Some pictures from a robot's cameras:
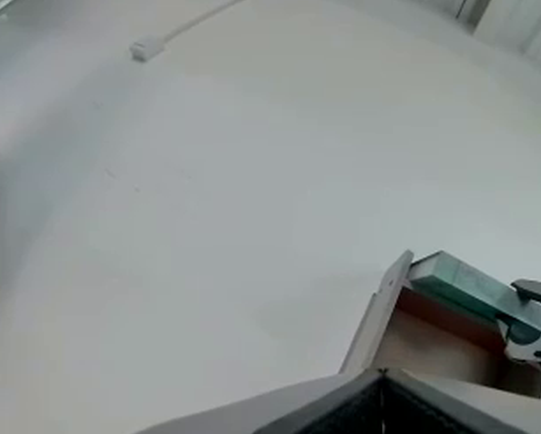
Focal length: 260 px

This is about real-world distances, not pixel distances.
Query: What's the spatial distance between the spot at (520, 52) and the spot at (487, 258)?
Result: About 142.3 cm.
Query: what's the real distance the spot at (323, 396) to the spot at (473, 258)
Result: Straight line: 56.2 cm.
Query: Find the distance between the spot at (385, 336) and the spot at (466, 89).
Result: It's about 90.0 cm.
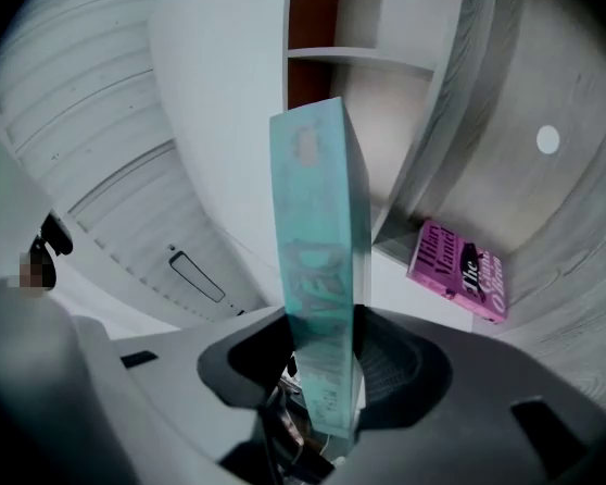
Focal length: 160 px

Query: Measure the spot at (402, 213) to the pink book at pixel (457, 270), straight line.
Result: Close to 17.6 cm.
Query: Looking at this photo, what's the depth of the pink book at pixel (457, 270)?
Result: I'd say 23.6 cm.
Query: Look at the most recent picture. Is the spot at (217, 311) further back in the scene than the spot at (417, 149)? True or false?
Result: true
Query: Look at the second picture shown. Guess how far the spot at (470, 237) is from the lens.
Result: It's roughly 26.4 cm from the lens.
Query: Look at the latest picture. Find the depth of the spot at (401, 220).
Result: Its depth is about 34.9 cm.
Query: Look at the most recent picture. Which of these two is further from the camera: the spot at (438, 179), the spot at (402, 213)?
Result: The spot at (402, 213) is the more distant one.
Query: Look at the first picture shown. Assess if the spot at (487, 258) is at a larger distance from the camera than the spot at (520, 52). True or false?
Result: false
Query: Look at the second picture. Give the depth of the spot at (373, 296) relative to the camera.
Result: That's 70.5 cm.
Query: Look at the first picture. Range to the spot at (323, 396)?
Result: About 7.8 cm.
